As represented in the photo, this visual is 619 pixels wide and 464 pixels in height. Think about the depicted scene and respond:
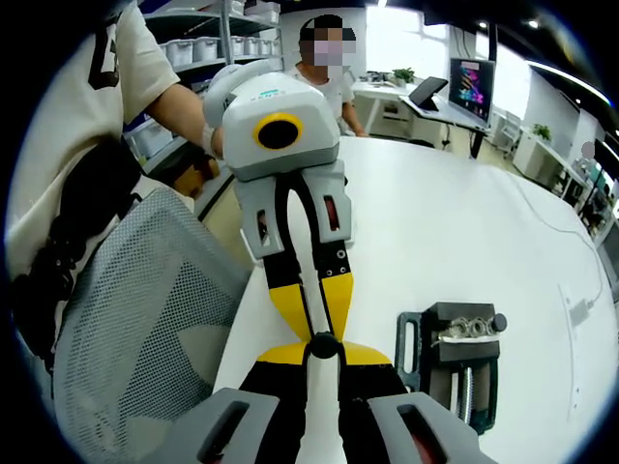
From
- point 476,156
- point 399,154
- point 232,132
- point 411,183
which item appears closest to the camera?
point 232,132

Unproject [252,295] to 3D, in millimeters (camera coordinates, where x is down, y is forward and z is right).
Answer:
(61, 236, -81)

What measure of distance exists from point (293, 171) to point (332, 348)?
123 millimetres

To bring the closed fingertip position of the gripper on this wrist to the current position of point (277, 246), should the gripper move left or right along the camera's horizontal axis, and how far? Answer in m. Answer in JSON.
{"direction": "left", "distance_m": 0.031}

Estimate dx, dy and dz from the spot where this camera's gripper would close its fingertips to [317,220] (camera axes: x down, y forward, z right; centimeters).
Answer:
(-7.8, 0.9, -0.5)

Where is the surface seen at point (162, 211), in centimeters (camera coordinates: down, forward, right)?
(-3.6, 16.6, -16.4)

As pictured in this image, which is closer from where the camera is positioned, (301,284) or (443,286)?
(301,284)

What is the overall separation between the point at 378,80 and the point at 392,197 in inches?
125.44

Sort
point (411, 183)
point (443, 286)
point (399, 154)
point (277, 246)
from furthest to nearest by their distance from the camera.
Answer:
1. point (399, 154)
2. point (411, 183)
3. point (443, 286)
4. point (277, 246)

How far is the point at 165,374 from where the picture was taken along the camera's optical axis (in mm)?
150

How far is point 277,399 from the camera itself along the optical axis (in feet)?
0.165

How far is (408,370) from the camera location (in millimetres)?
167

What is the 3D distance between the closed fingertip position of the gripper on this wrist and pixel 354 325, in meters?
0.092

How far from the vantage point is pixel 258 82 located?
0.090 metres

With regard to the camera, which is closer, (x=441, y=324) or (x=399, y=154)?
(x=441, y=324)

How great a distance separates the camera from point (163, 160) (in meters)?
1.044

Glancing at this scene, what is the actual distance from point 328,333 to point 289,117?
12.7cm

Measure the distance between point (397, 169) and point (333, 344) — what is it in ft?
1.329

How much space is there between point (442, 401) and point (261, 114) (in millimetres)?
257

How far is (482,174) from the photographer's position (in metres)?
0.416

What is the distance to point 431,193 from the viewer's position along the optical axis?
13.77 inches

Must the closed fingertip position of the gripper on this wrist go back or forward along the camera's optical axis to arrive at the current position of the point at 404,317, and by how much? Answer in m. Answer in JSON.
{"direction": "forward", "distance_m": 0.075}

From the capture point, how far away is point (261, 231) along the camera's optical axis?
0.136m

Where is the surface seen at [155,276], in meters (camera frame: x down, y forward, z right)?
(0.034, 0.166, -0.175)

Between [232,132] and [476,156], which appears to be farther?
[476,156]

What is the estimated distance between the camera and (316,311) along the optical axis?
0.721 ft

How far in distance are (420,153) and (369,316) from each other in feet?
1.550
